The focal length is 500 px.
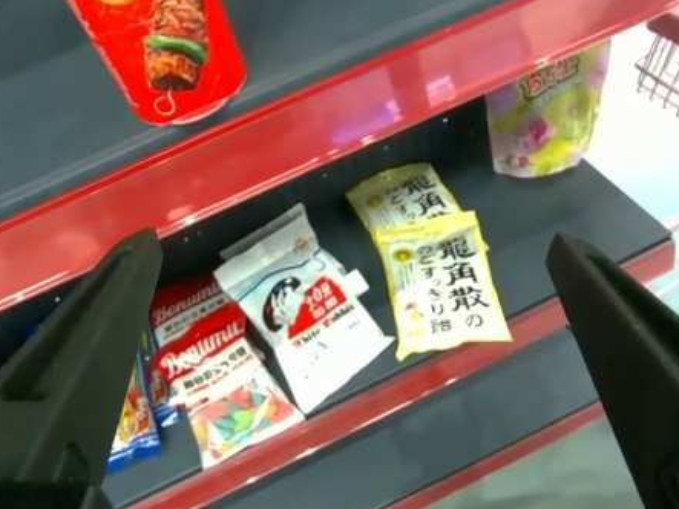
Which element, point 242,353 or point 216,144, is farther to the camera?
point 242,353

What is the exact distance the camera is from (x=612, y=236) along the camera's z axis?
669 mm

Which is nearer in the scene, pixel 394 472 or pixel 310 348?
pixel 310 348

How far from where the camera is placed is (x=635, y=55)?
0.719 meters

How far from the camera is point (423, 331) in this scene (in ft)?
1.976

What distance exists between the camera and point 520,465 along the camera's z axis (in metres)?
0.986

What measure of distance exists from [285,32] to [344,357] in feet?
1.312

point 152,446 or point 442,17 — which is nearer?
point 442,17

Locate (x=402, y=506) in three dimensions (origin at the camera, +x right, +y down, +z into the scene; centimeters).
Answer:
(11.3, 45.7, 90.7)

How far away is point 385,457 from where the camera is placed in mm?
930

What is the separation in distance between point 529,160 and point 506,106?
8.5 centimetres

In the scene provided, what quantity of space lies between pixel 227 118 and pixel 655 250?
1.970 feet

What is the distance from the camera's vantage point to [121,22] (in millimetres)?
220

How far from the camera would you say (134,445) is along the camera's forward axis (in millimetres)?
572

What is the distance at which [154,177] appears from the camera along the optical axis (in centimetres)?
25.5

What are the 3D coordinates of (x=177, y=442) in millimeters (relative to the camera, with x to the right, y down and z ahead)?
(-192, 223, 587)

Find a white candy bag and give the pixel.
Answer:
[307, 318]

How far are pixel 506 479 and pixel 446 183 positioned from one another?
601 millimetres
